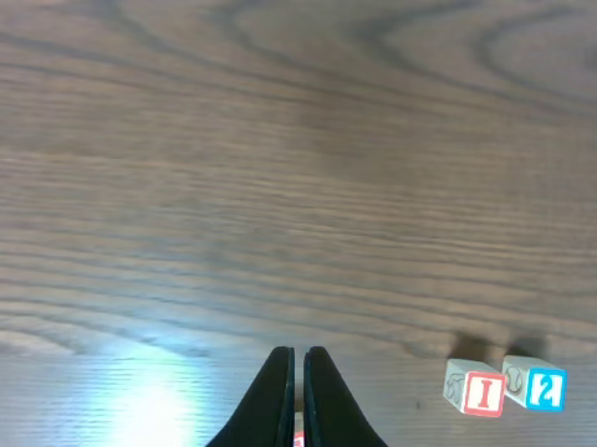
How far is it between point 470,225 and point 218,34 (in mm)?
241

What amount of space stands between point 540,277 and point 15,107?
415 millimetres

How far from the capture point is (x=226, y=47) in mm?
298

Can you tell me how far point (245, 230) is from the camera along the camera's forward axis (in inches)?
11.71

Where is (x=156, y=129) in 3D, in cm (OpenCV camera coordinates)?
(-10.3, -6.8, 29.2)

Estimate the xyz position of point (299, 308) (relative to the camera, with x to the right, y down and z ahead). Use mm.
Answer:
(0, 63, 301)

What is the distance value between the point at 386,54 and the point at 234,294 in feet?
0.710

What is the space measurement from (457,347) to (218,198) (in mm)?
216

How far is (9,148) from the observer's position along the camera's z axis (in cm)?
28.1

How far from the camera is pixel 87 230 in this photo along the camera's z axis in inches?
11.24

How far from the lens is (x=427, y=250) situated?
0.312 metres

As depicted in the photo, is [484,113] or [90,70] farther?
[484,113]

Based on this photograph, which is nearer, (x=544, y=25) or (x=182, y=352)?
(x=182, y=352)

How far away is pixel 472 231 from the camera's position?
0.316 meters

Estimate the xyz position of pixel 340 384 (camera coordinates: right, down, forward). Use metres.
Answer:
(0.008, 0.029, 0.074)

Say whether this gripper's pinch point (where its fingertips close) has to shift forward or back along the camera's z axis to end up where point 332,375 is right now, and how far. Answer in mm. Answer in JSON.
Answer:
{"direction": "back", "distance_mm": 18}

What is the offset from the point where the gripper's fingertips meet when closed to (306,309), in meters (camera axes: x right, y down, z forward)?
(0.007, 0.031, 0.206)

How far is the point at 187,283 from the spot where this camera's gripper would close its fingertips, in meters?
0.213

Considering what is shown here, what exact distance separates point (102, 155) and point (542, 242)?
0.344m

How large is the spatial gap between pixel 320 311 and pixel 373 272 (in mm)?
50

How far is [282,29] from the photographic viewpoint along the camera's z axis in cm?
30.3

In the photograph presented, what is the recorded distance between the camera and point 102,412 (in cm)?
28.5

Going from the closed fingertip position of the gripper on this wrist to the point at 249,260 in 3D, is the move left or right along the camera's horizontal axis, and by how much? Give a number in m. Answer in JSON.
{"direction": "left", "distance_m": 0.035}

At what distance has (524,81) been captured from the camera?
0.322m
